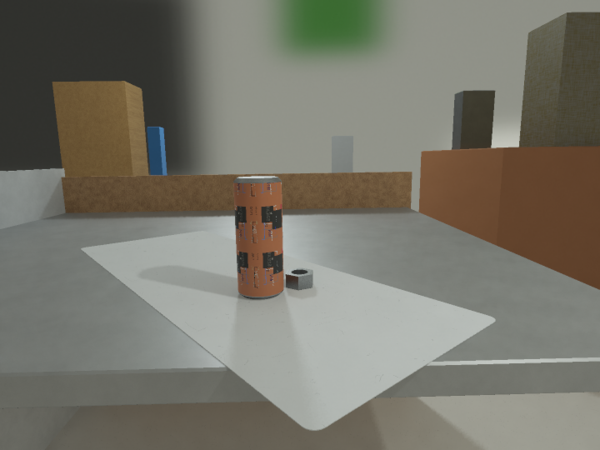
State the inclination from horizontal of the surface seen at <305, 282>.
About 90 degrees
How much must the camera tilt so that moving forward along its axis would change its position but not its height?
About 10 degrees
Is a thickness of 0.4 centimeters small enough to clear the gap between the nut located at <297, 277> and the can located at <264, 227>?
Yes
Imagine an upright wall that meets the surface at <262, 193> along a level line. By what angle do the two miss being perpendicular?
About 90 degrees
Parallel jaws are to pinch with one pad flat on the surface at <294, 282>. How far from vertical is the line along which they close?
About 90 degrees
